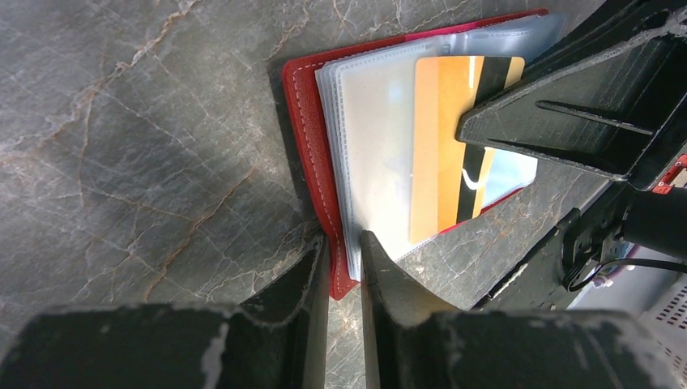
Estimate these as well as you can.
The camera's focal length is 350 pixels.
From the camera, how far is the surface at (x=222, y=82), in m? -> 0.11 m
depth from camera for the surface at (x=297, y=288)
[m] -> 0.09 m
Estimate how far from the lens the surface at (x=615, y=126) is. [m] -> 0.15 m
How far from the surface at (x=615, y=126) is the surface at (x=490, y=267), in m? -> 0.13 m
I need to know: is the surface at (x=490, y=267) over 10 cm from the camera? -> yes
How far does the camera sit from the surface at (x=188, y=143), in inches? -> 4 in
